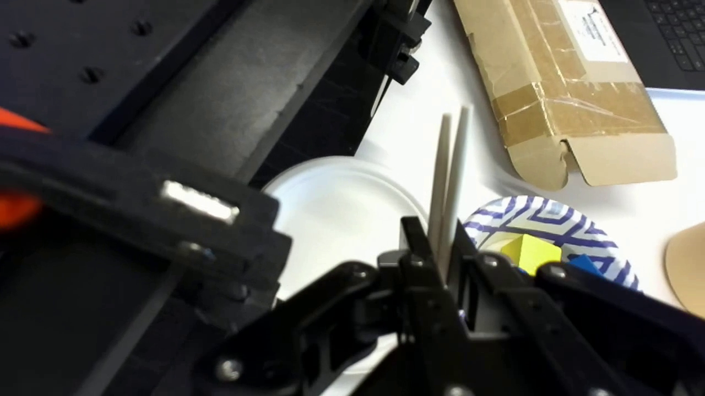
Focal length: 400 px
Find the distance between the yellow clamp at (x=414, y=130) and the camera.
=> Not in view
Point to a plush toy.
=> Not in this picture
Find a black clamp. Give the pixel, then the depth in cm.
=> (x=220, y=209), 8.9 cm
